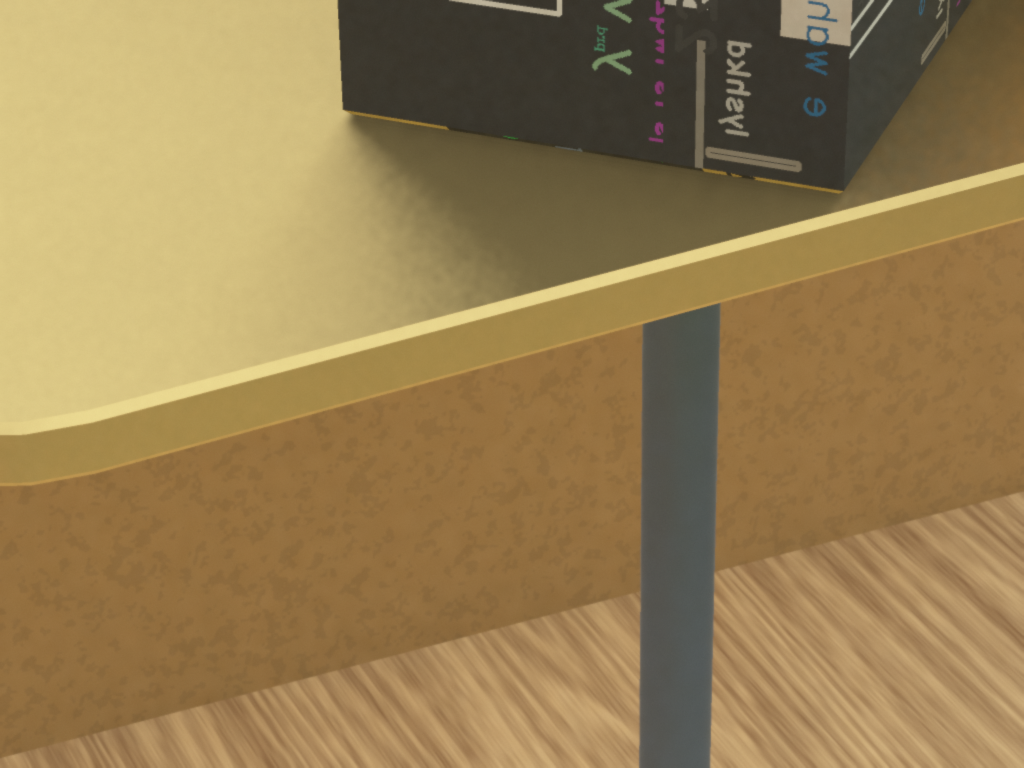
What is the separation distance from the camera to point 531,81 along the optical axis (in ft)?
1.216

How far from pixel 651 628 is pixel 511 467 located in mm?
176

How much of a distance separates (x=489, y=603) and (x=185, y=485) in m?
0.083

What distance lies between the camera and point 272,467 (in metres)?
0.629

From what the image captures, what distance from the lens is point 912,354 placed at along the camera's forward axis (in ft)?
2.246

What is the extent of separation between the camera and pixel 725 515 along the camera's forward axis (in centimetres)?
68.5

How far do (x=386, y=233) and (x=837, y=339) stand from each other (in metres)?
0.330

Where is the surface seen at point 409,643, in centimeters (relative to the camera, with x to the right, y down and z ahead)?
(-2.3, 5.7, 66.5)

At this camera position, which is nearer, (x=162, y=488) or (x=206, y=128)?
(x=206, y=128)

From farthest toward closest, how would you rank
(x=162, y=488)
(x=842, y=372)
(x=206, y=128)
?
(x=842, y=372)
(x=162, y=488)
(x=206, y=128)

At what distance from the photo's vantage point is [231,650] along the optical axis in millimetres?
647

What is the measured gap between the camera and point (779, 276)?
1.174 ft

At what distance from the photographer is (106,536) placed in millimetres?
620

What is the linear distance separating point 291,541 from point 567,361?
7.0 cm

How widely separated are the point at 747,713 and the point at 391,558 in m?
0.083

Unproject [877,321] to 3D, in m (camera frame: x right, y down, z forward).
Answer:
(0.082, -0.014, 0.676)

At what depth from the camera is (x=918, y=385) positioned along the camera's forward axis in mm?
690

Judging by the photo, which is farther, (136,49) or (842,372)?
(842,372)

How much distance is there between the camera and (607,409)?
0.657 meters

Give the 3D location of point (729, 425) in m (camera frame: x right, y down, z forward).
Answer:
(0.048, 0.009, 0.673)

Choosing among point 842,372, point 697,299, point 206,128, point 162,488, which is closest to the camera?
point 697,299

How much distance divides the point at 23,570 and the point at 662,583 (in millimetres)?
188

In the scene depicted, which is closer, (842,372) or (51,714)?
(51,714)
